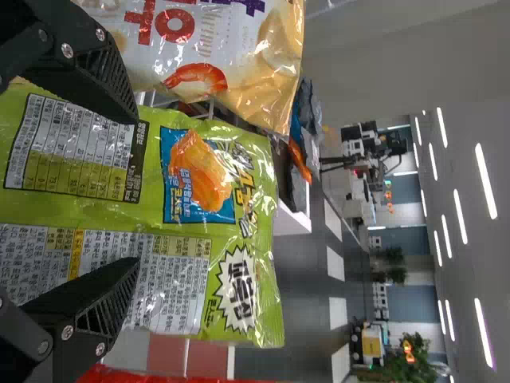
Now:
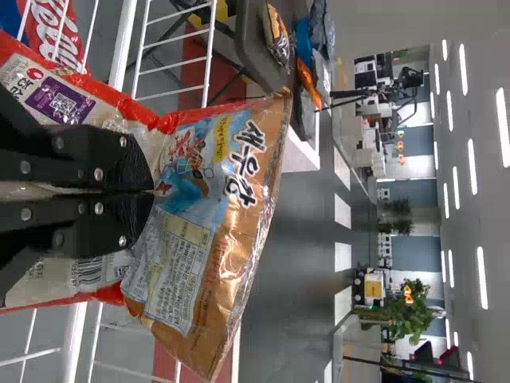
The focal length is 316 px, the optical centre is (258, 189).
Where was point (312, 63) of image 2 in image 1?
[301, 142]
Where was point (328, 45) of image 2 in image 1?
[316, 122]
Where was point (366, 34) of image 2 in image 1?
[350, 106]
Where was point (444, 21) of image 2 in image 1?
[421, 96]
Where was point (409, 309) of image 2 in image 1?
[411, 369]
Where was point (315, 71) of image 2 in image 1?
[304, 149]
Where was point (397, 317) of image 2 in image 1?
[398, 377]
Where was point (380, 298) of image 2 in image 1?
[379, 356]
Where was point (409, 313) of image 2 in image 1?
[412, 372]
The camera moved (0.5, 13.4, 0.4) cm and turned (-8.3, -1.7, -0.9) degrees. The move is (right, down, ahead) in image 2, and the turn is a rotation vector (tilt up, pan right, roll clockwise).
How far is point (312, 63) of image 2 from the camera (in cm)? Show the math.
Match in image 1: (301, 142)
Lens distortion: small
Corrected for the turn = (301, 142) rotated by (8.3, 1.7, 0.9) degrees = (313, 94)
Disparity in y = 94 - 63 = 31 px
Pixels from centre = 94 - 189 = -95 px
Depth = (focal length · move down - pixels from centre · move ahead) / disparity = (316 · 13.4 - (-95) · 0.4) / 31 = (4234.4 - (-38)) / 31 = 4272.4 / 31 = 137.8 cm
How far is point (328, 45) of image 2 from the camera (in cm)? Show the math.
Match in image 1: (316, 122)
Lens distortion: small
Corrected for the turn = (316, 122) rotated by (8.3, 1.7, 0.9) degrees = (330, 73)
Disparity in y = 73 - 45 = 28 px
Pixels from centre = 73 - 189 = -116 px
Depth = (focal length · move down - pixels from centre · move ahead) / disparity = (316 · 13.4 - (-116) · 0.4) / 28 = (4234.4 - (-46.4)) / 28 = 4280.8 / 28 = 152.9 cm
